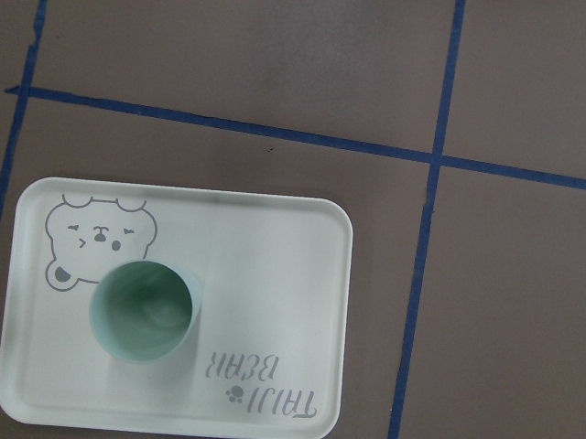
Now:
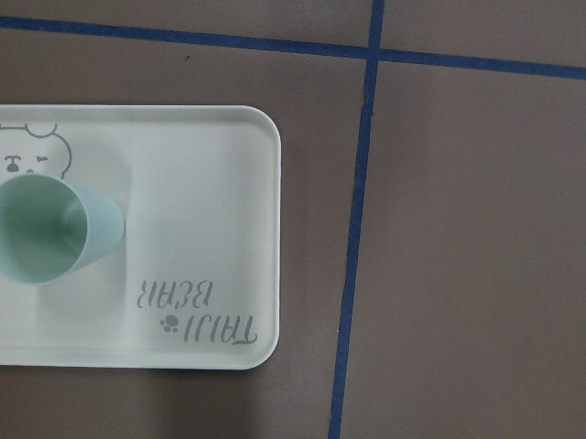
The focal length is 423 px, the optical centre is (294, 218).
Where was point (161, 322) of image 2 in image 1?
[227, 392]
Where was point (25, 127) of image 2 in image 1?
[115, 201]
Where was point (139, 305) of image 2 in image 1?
[207, 375]
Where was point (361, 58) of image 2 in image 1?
[425, 162]
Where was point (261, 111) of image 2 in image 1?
[337, 205]
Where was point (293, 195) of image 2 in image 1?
[358, 280]
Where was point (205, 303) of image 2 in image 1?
[270, 376]
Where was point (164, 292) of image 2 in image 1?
[232, 363]
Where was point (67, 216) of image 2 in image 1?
[147, 286]
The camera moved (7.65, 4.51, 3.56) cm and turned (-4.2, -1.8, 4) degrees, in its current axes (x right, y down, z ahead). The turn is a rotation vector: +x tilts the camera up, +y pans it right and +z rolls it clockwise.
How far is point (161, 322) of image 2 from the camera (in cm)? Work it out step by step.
Match in image 1: (227, 392)
Lens distortion: small
With the camera's turn undone = (227, 392) rotated by (4.2, 1.8, -4) degrees = (253, 360)
Shift in x = 253 − 161 = 92 px
Pixels from centre = 253 − 294 = -41 px
Depth = (focal length × move right − pixels from centre × move ahead) ÷ shift = (423 × 7.65 − (-41) × 3.56) ÷ 92 = (3235.95 − (-145.96)) ÷ 92 = 3381.91 ÷ 92 = 36.8 cm
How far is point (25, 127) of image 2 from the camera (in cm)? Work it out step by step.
Match in image 1: (115, 201)
Lens distortion: small
With the camera's turn undone = (115, 201) rotated by (4.2, 1.8, -4) degrees = (128, 182)
Shift in x = 128 − 25 = 103 px
Pixels from centre = 128 − 294 = -166 px
Depth = (focal length × move right − pixels from centre × move ahead) ÷ shift = (423 × 7.65 − (-166) × 3.56) ÷ 103 = (3235.95 − (-590.96)) ÷ 103 = 3826.91 ÷ 103 = 37.2 cm
